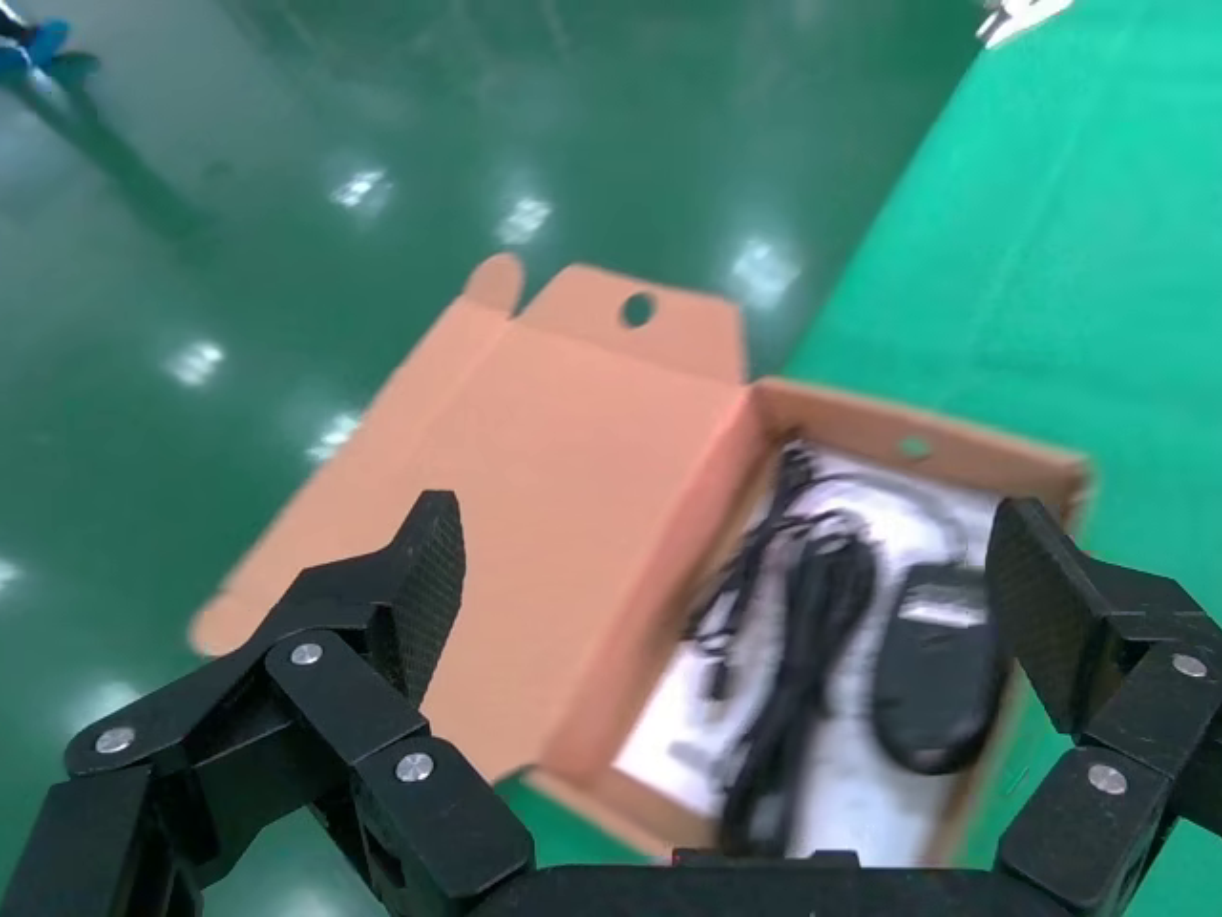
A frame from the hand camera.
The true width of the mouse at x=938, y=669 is 51 mm.
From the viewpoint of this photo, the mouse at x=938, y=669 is 350 mm away.
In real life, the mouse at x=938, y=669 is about 92 mm long.
